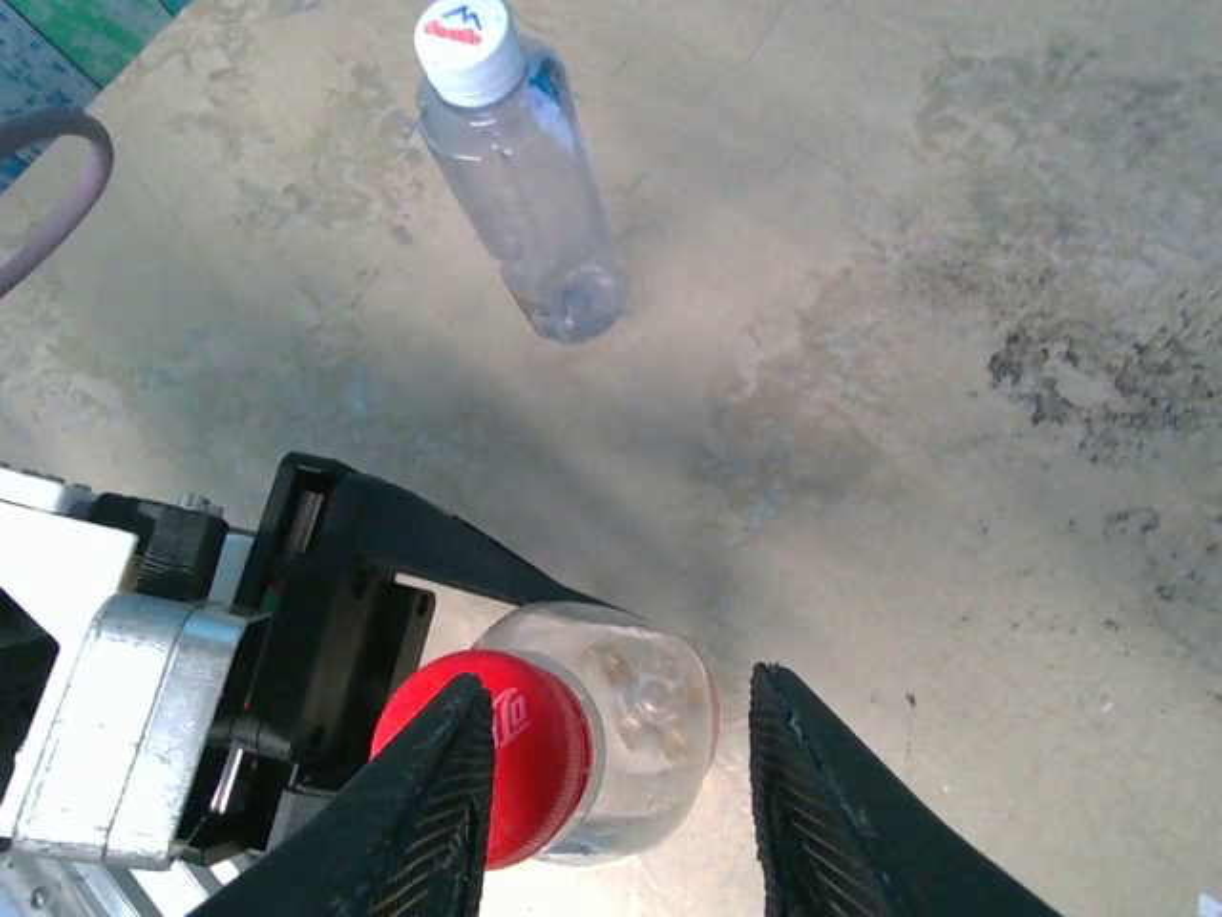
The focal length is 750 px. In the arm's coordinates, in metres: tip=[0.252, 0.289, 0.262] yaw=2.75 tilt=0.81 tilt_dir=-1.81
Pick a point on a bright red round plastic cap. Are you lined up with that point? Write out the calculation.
Bright red round plastic cap: pixel (539, 757)
Spot straight below the gripper: (718, 700)
Gap right in the image ≈ -0.014 m
Gap up in the image ≈ -0.007 m
Image right, in the arm's axes = (cos(yaw), sin(yaw)) = (cos(2.75), sin(2.75)) = (-0.924, 0.382)
Image up, in the arm's axes = (-sin(yaw), cos(yaw)) = (-0.382, -0.924)
Move = gap right * image right + gap up * image up = -0.014 * (-0.924, 0.382) + (-0.007) * (-0.382, -0.924) = (0.016, 0.001) m
Target = tip + move = (0.252, 0.289) + (0.016, 0.001) = (0.268, 0.290) m
Length of the move = sqrt(0.016^2 + 0.001^2) = 0.016 m
Lined up (within 0.02 m)? 0.016 < 0.02, so yes
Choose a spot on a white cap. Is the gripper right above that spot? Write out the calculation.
White cap: pixel (470, 54)
Spot straight below the gripper: (718, 700)
Gap right in the image ≈ -0.058 m
Gap up in the image ≈ 0.190 m
Image right, in the arm's axes = (cos(yaw), sin(yaw)) = (cos(2.75), sin(2.75)) = (-0.924, 0.382)
Image up, in the arm's axes = (-sin(yaw), cos(yaw)) = (-0.382, -0.924)
Move = gap right * image right + gap up * image up = -0.058 * (-0.924, 0.382) + 0.190 * (-0.382, -0.924) = (-0.019, -0.198) m
Target = tip + move = (0.252, 0.289) + (-0.019, -0.198) = (0.233, 0.091) m
Length of the move = sqrt((-0.019)^2 + (-0.198)^2) = 0.199 m
Lined up (within 0.02 m)? 0.199 >= 0.02, so no
